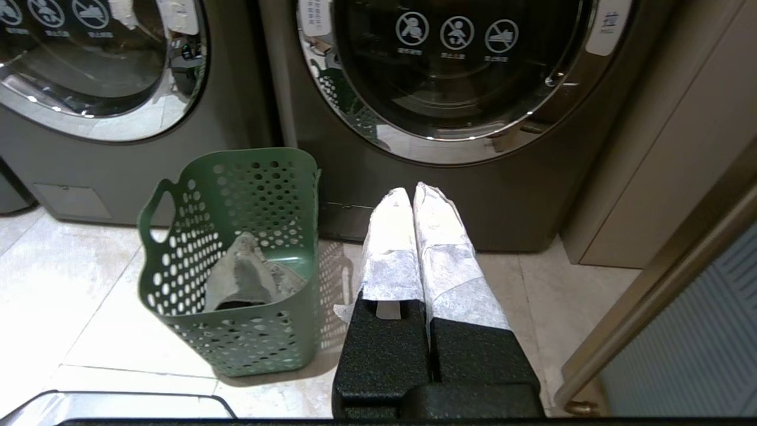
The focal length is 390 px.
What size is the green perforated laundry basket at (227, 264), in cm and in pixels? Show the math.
Physical span ≈ 44.7 cm
Edge pixels: (226, 375), (229, 151)
Span in pixels = √((229 − 226)² + (375 − 151)²) = 224 px
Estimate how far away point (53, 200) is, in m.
0.985
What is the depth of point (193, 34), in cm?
69.2
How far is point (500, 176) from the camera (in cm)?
82.9
